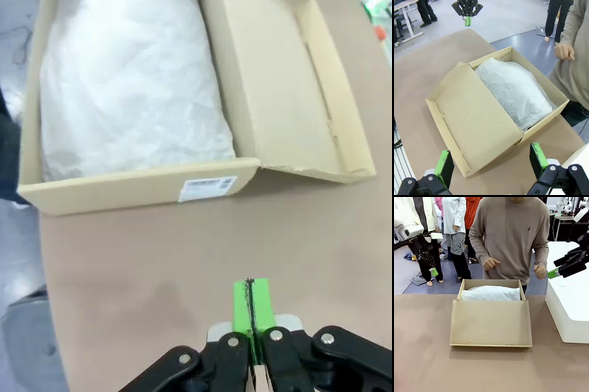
Judge whether the spot at pixel (25, 44) lies more than 2 metres away from the camera.
Answer: Nope.
Compare the depth of the spot at pixel (347, 268) and the spot at pixel (181, 148). Which is farther?
Answer: The spot at pixel (347, 268).
Which is farther away in this picture, the spot at pixel (64, 309) or the box near (121, 187)?
Answer: The spot at pixel (64, 309).
Tell me if the spot at pixel (56, 191) is nearer to the camera than 0.2 metres.
Answer: Nope.
Looking at this photo, what's the depth of the spot at pixel (97, 330), in m?
Answer: 0.331 metres.
